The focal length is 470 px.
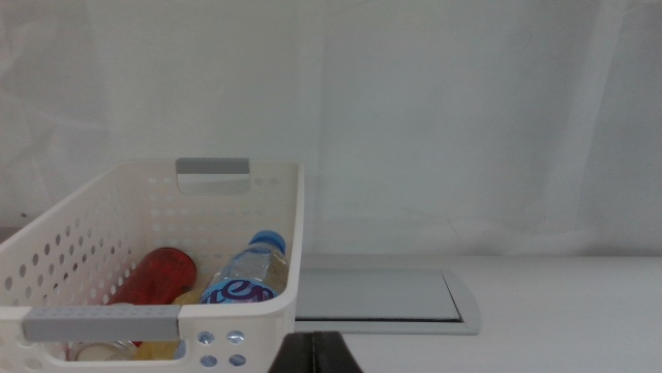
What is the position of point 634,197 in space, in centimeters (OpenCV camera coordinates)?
(36.7, 1.1, 57.7)

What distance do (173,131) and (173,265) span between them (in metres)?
0.17

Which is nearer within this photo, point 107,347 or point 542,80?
point 107,347

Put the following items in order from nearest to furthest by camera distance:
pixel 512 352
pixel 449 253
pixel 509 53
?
pixel 512 352 → pixel 509 53 → pixel 449 253

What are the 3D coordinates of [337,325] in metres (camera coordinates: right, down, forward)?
(0.002, 0.135, 0.461)

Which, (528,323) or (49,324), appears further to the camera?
(528,323)

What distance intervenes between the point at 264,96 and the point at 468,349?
33.4 centimetres

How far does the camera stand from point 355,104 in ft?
1.74

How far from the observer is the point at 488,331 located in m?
0.44

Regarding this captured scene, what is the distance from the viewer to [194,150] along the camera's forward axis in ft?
1.80

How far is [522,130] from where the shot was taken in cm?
53.4

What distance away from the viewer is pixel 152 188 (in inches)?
19.74

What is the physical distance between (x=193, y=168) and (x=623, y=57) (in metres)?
0.47

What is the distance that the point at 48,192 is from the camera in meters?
0.59

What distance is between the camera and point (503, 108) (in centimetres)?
52.4

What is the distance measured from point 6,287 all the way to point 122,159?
0.904 ft

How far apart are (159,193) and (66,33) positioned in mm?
200

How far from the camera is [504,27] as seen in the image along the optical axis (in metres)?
0.49

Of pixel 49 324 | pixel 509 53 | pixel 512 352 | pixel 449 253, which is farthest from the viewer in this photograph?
pixel 449 253

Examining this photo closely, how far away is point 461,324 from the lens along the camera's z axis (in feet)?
1.48

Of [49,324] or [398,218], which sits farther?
[398,218]

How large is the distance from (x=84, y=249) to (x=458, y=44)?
0.41m

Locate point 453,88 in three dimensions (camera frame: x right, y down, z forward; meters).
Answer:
(0.130, -0.111, 0.520)
